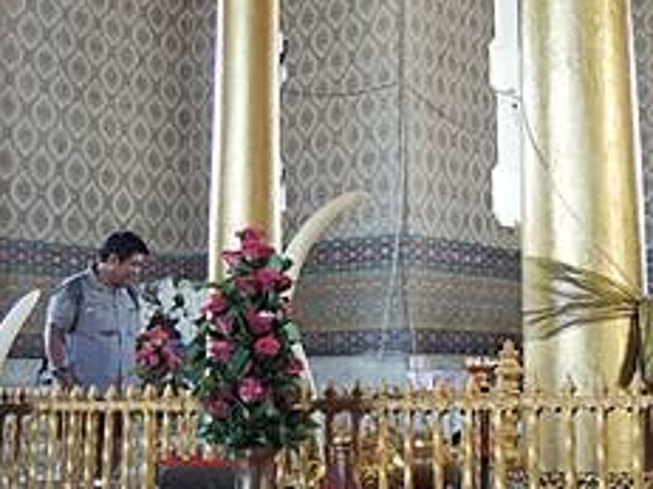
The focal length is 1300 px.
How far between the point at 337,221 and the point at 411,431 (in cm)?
386

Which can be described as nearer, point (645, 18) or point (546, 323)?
point (546, 323)

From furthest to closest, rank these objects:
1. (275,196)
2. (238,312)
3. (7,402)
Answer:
1. (275,196)
2. (7,402)
3. (238,312)

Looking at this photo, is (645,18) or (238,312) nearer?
(238,312)

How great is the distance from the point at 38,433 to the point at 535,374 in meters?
1.48

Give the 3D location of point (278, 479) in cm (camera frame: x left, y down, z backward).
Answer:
(12, 59, -334)

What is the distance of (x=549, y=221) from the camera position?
11.5 ft

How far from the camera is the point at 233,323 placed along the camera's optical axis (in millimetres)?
3287

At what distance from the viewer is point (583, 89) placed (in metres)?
3.53

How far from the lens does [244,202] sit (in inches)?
215

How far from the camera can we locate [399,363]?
21.8 ft

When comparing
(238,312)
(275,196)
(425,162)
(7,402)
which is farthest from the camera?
(425,162)

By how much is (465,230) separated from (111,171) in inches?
80.8

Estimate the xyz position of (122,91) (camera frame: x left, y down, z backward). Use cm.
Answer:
(117, -89, -767)

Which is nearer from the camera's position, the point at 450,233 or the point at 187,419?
the point at 187,419

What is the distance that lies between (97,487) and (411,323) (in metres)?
3.08

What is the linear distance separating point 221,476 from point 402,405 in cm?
59

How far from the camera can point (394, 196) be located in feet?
22.5

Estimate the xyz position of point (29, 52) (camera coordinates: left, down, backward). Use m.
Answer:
(1.60, -1.05, -7.21)

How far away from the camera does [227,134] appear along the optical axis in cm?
556

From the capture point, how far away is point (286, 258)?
11.3ft

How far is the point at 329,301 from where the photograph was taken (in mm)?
7023

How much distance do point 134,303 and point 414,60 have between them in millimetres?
2411
